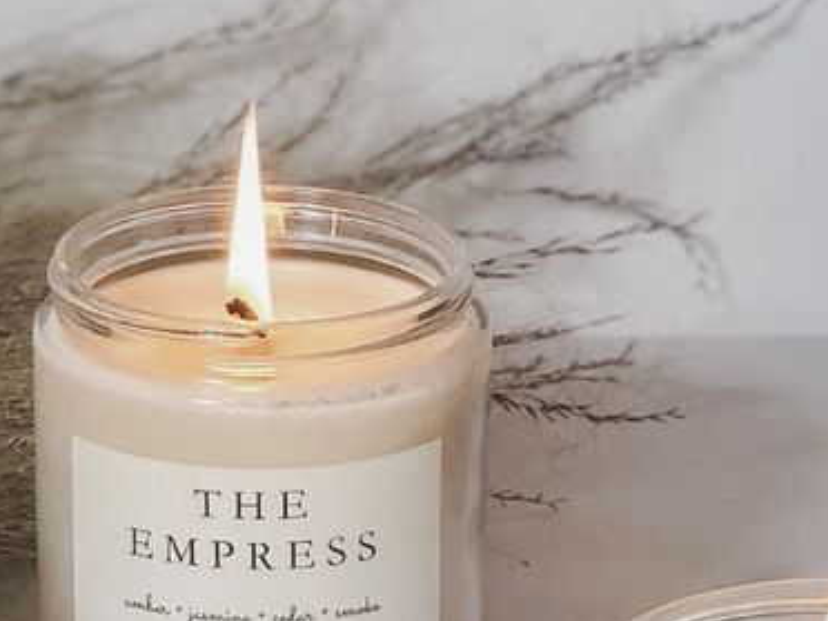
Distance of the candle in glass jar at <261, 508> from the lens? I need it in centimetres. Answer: Somewhere near 82.1 cm.
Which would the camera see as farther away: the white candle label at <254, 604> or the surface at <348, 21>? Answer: Probably the surface at <348, 21>.
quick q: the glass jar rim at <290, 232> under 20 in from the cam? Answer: no
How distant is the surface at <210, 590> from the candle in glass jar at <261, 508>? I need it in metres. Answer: approx 0.017 m
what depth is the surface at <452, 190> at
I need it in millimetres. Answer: About 1052 mm.
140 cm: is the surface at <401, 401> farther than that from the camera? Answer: no
